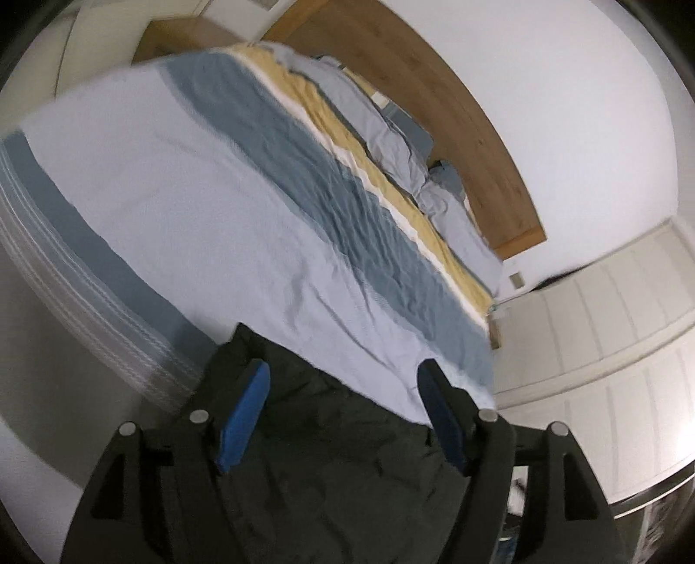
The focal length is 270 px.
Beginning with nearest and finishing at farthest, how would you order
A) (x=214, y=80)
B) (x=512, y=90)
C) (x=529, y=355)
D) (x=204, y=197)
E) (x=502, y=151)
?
1. (x=204, y=197)
2. (x=214, y=80)
3. (x=512, y=90)
4. (x=502, y=151)
5. (x=529, y=355)

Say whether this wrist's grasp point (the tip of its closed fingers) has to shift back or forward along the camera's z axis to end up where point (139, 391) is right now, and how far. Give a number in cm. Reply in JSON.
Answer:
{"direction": "forward", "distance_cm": 8.4}

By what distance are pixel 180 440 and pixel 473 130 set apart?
1.391 meters

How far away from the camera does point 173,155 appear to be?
328 millimetres

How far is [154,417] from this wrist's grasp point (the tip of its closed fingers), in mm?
252

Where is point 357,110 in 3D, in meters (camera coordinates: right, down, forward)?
(0.048, -0.664, 0.817)

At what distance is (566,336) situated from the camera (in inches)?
49.74

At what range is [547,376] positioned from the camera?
1.238 m

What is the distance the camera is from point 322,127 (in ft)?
2.383

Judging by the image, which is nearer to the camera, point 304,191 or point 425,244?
point 304,191

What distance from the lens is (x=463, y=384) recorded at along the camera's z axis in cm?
78.2

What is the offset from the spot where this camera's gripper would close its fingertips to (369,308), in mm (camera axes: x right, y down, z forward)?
(55, 3, 434)

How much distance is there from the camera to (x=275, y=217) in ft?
1.525

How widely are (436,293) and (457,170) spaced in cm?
73.0

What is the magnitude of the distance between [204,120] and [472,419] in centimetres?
58.6

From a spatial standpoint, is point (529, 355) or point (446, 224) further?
point (529, 355)

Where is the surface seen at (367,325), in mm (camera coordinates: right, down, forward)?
(47, 71, 540)

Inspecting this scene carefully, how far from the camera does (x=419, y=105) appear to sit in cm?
96.0

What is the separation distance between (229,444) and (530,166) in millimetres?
1546

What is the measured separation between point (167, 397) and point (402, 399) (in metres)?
0.457

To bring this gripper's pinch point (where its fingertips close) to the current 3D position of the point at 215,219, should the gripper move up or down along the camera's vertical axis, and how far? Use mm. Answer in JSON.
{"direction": "up", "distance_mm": 144}

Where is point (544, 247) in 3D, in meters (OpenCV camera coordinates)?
(1.305, -0.284, 1.359)

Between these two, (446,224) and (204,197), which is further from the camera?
(446,224)

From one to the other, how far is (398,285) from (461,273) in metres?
0.577

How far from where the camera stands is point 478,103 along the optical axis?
2.882ft

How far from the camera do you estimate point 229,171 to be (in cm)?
41.2

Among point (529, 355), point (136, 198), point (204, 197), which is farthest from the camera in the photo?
point (529, 355)
